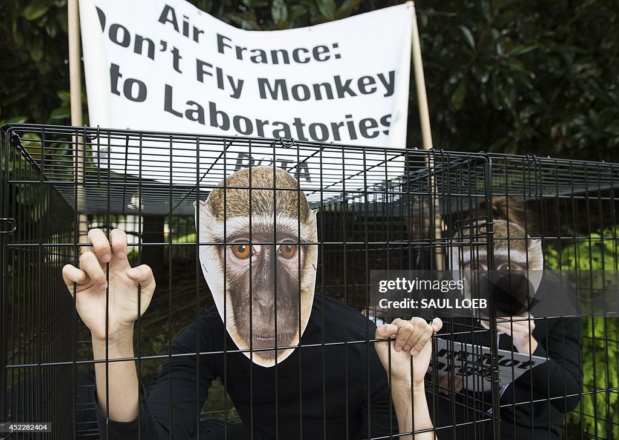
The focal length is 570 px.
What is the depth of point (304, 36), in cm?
110.0
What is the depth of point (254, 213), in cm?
82.5
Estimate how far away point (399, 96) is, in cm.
110.4
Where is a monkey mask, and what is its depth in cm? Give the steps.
Pixel: (260, 259)
Endpoints: (249, 169), (272, 365)
Size in the image = sqrt((272 - 249)^2 + (365 - 169)^2) = 197 px
Physical size: about 27.5 cm
Distance = focal length * physical size / size in the image = 570 * 27.5 / 197 = 79.6 cm
